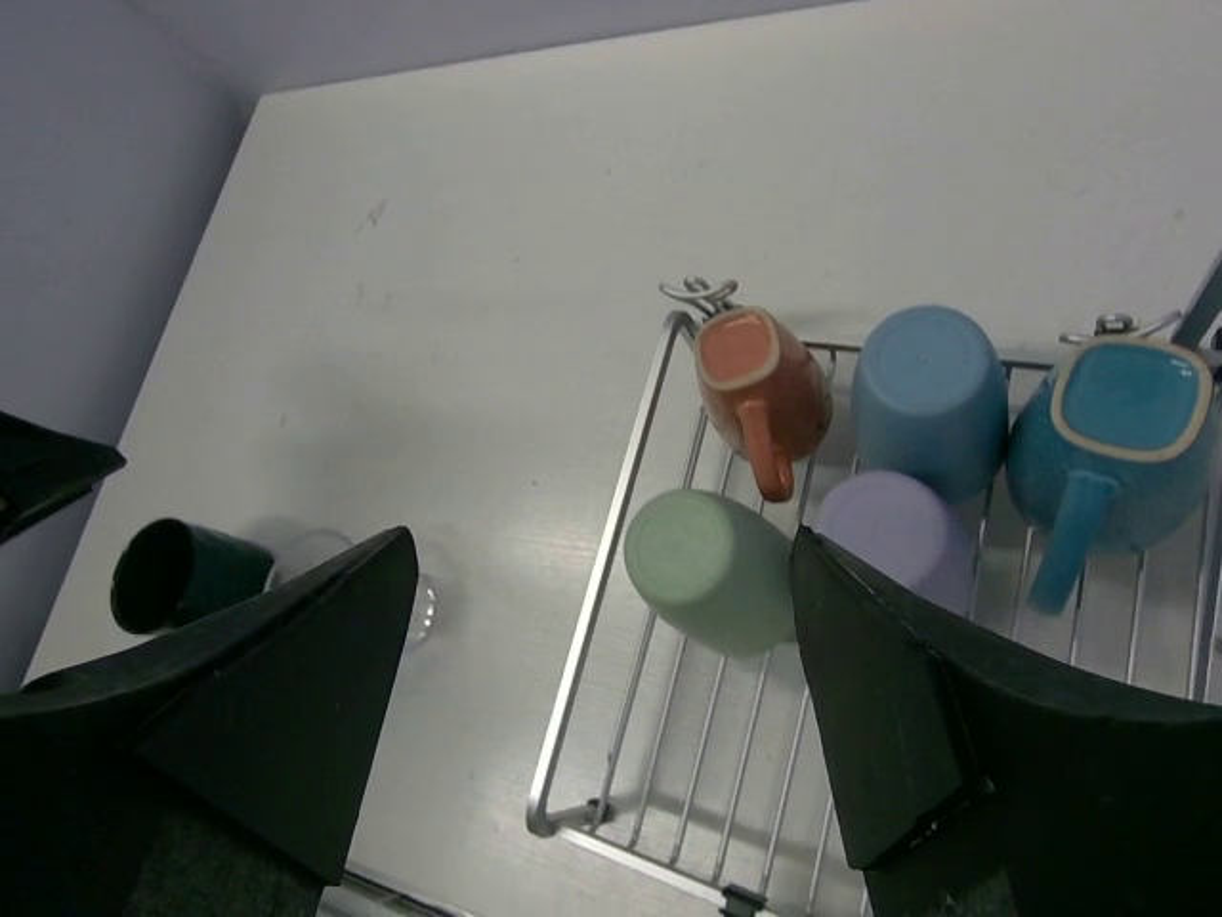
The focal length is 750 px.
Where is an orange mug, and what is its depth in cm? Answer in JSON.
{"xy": [766, 392], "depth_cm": 36.7}
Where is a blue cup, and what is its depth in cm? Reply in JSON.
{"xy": [930, 405], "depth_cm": 31.0}
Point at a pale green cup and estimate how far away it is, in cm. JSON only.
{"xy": [707, 562], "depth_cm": 32.3}
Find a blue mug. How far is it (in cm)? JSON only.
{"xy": [1114, 438], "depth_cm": 28.1}
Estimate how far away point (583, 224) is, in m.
0.616
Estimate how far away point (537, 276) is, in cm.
61.7
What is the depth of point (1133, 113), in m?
0.472
